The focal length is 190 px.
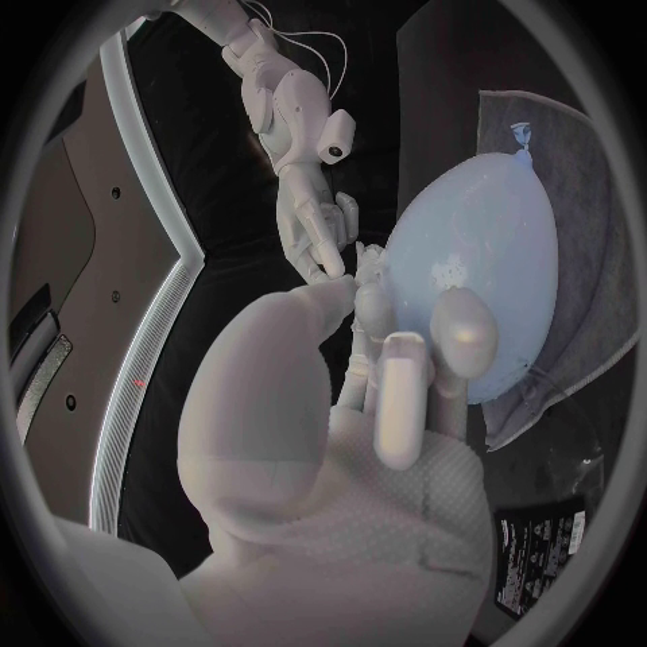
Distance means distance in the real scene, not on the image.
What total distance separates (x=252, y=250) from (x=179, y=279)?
26.06 inches

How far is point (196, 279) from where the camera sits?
4.544ft

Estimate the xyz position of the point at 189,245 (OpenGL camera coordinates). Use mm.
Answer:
(-1134, 526, -1234)

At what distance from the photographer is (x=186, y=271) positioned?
4.211 feet

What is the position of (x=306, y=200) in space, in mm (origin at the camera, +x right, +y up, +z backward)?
(-24, 123, -208)

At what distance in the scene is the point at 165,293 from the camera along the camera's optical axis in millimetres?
1111

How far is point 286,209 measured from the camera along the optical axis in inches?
9.05

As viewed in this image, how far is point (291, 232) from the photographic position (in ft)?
0.783

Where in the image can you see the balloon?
(485,270)

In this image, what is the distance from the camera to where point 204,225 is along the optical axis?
1.252 m

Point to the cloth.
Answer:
(593, 175)

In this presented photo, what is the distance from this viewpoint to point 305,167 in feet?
0.704

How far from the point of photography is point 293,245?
0.244m

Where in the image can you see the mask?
[367, 270]
